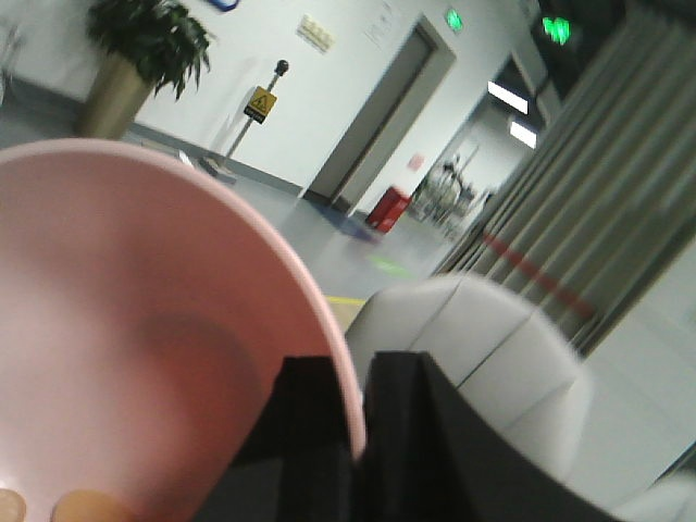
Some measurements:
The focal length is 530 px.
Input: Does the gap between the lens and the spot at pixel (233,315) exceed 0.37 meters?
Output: No
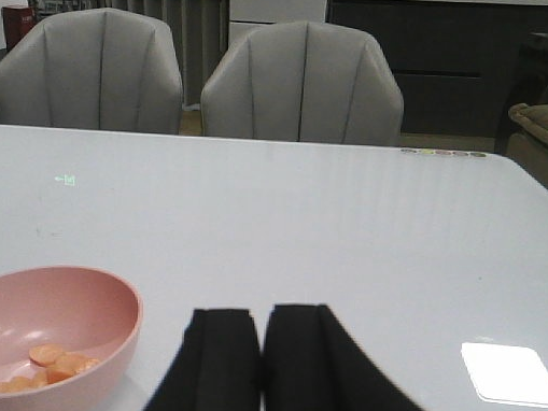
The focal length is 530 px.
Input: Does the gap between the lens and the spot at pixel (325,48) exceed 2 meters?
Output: No
